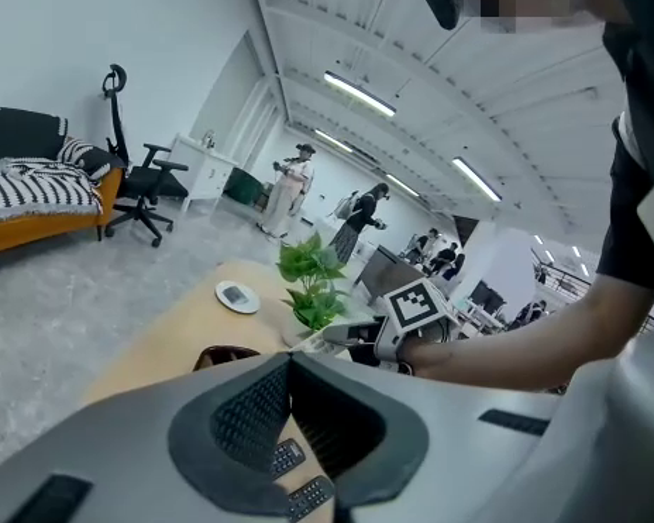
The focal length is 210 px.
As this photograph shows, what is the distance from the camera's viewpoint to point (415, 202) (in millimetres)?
5034

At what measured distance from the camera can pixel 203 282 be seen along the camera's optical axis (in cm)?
59.6

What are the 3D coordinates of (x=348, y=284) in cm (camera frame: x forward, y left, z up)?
(320.3, -32.7, -33.6)

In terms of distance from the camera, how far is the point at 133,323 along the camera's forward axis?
0.71 metres

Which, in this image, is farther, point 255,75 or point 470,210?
point 470,210

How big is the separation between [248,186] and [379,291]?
320.1 centimetres

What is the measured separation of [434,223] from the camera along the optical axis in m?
5.17

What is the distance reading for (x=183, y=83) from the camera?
1406 millimetres

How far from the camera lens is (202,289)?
0.57 m

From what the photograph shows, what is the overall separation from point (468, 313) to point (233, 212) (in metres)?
3.59

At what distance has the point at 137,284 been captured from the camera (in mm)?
893

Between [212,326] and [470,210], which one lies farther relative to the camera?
[470,210]

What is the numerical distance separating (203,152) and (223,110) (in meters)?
1.21

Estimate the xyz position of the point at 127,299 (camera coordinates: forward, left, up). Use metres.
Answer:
(0.776, 0.979, -0.210)

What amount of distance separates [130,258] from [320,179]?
4367 mm

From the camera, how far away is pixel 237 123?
3.21 meters

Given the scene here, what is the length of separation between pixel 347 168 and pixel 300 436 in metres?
5.08

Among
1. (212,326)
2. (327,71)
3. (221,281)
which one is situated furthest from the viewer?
(327,71)

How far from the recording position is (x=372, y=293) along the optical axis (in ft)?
9.52

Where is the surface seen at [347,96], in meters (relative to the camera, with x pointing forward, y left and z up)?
(3.312, -0.482, 2.981)

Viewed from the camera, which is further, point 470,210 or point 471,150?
point 470,210

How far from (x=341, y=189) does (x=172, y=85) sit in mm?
3956

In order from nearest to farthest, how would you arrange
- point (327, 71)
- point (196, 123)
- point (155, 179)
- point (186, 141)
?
point (155, 179) → point (186, 141) → point (196, 123) → point (327, 71)
